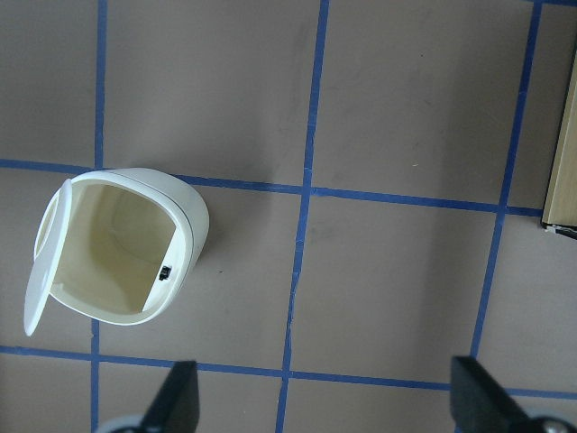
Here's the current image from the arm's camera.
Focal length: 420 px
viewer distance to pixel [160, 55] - 0.464 meters
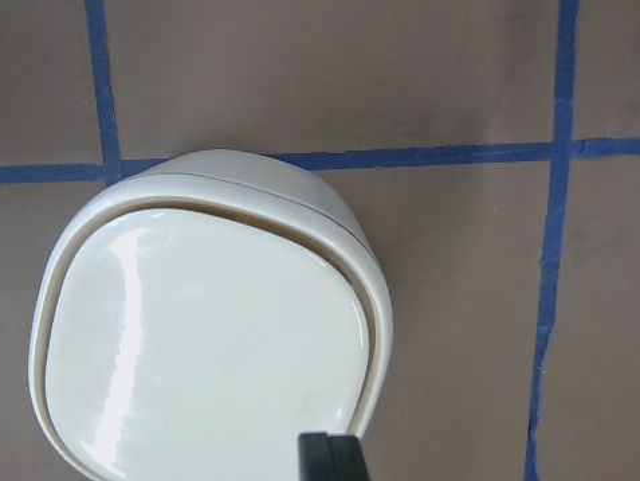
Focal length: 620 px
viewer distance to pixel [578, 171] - 0.343 meters
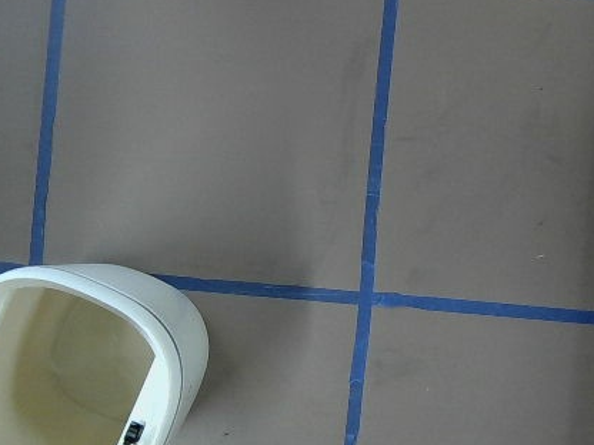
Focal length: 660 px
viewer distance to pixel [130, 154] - 0.492 meters
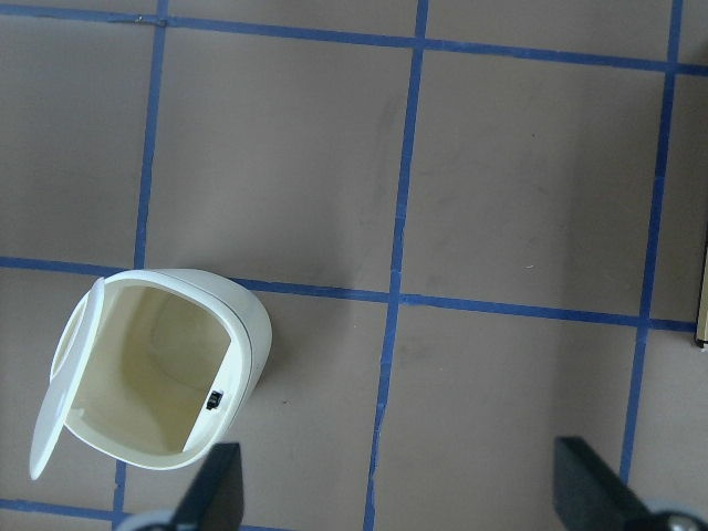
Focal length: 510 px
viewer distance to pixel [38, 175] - 0.482 meters
